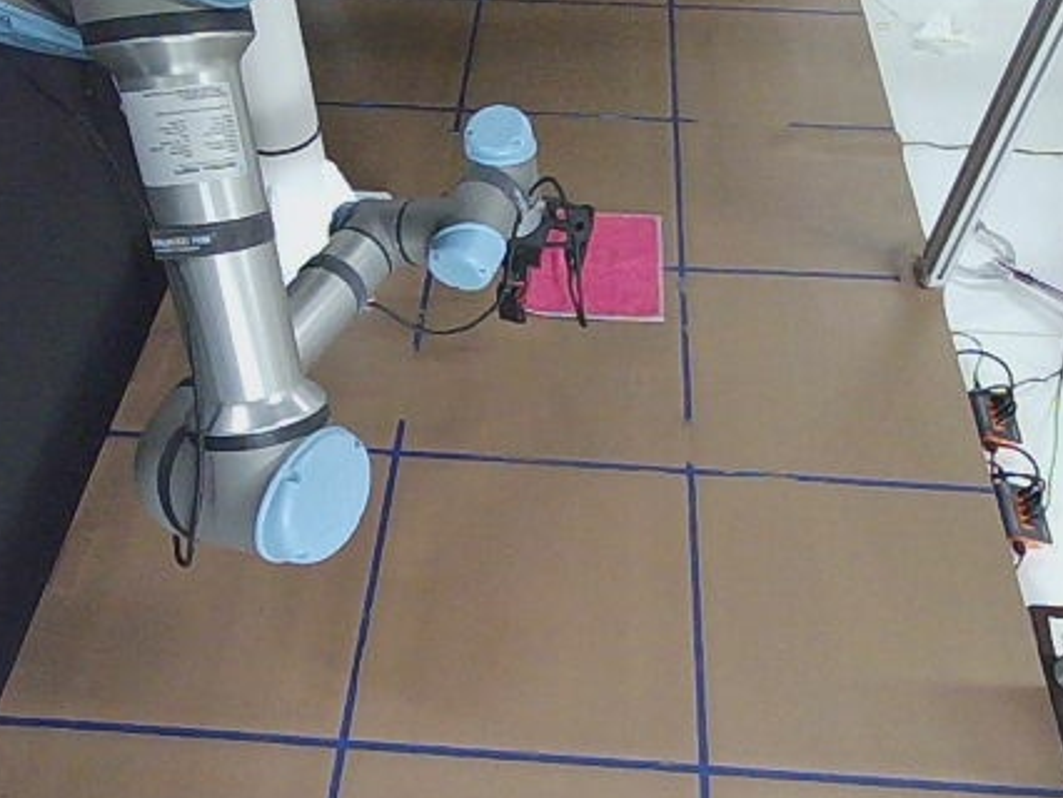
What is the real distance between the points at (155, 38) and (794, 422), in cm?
95.5
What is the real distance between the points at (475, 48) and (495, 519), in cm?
112.6
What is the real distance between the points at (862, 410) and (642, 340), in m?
0.328
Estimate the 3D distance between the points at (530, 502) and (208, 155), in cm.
65.7
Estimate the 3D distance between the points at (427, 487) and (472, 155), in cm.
42.4
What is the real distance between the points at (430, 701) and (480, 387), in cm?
47.6
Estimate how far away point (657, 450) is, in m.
1.259
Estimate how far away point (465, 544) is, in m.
1.173
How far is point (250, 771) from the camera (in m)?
1.005
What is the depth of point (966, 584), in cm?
114.0
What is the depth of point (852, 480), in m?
1.230
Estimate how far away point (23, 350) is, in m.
1.198
